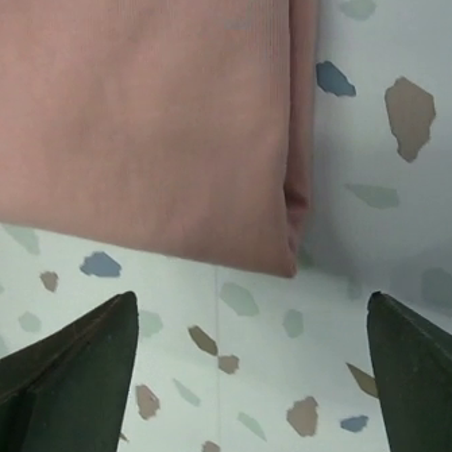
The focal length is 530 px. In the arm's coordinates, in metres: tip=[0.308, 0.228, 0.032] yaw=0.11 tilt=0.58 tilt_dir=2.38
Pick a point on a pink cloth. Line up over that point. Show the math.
Pink cloth: at (85, 73)
Spot straight below the gripper: (280, 270)
Error right in the image ≈ -0.051 m
Error up in the image ≈ 0.061 m
Image right, in the arm's axes = (cos(yaw), sin(yaw)) = (cos(0.11), sin(0.11)) = (0.994, 0.110)
Image up, in the arm's axes = (-sin(yaw), cos(yaw)) = (-0.110, 0.994)
Move = error right × image right + error up × image up = -0.051 × (0.994, 0.110) + 0.061 × (-0.110, 0.994) = (-0.057, 0.055) m
New position = tip + move = (0.308, 0.228) + (-0.057, 0.055) = (0.251, 0.283) m
Length of the move = √((-0.057)² + 0.055²) = 0.079 m
Lined up already (within 0.02 m)? 0.079 ≥ 0.02, so no
